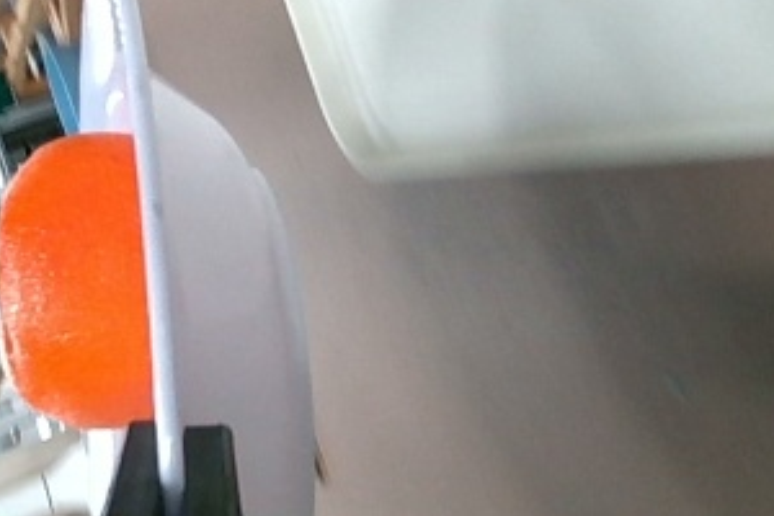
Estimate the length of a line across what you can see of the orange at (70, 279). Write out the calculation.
True size ≈ 5.9 cm
Edge pixels: (60, 141), (82, 427)
Size in the image = sqrt((82 - 60)^2 + (427 - 141)^2) = 287 px
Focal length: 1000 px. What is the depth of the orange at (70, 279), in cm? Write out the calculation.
Depth = focal length * true size / size in the image = 1000 * 5.9 / 287 = 20.6 cm
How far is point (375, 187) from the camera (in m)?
0.458
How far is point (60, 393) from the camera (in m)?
0.201
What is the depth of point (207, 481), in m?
0.138
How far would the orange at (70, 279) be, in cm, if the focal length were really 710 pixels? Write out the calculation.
Depth = focal length * true size / size in the image = 710 * 5.9 / 287 = 14.6 cm
